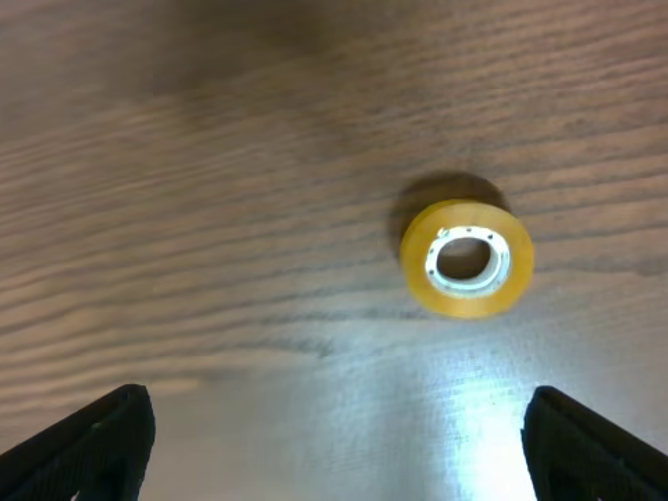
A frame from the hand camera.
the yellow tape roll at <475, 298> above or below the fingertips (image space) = above
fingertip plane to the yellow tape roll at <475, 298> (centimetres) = 10
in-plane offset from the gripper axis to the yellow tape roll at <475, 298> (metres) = right 0.06 / down 0.03
